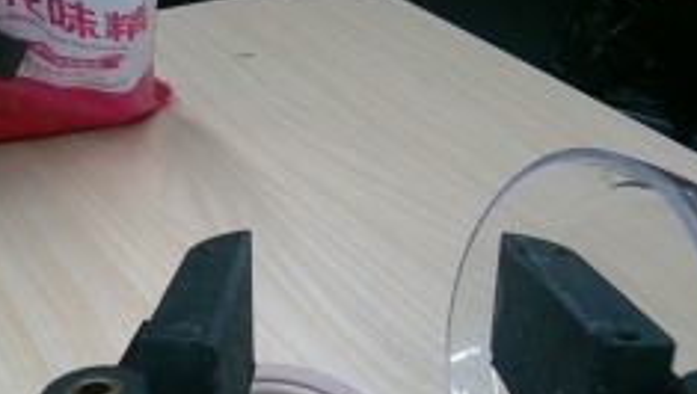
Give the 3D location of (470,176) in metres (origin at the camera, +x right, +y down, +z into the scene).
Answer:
(0.080, -0.013, 0.435)

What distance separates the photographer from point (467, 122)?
1.609 feet

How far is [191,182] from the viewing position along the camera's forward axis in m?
0.39

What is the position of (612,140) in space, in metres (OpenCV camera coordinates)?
(0.200, -0.042, 0.502)

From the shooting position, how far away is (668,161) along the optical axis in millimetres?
488

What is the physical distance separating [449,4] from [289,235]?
1.39 metres

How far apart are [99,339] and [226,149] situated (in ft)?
0.56

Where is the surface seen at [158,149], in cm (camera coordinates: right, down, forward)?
(-12.2, -3.0, 41.1)

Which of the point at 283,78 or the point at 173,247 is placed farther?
the point at 283,78

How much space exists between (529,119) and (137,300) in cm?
33.3

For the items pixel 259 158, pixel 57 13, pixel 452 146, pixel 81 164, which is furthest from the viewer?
pixel 452 146

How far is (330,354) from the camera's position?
299mm

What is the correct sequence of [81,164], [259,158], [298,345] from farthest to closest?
[259,158] → [81,164] → [298,345]

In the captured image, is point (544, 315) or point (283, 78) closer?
point (544, 315)

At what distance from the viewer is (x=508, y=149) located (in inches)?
18.49

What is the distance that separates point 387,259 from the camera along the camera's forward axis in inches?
14.06

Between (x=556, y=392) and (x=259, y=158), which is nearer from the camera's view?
(x=556, y=392)

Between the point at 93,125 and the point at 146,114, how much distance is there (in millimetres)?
38

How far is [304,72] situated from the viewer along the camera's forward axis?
0.52 meters

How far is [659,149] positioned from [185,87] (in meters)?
0.36

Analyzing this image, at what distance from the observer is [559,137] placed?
494mm

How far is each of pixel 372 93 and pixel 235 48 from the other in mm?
122

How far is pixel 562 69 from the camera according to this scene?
183.1cm
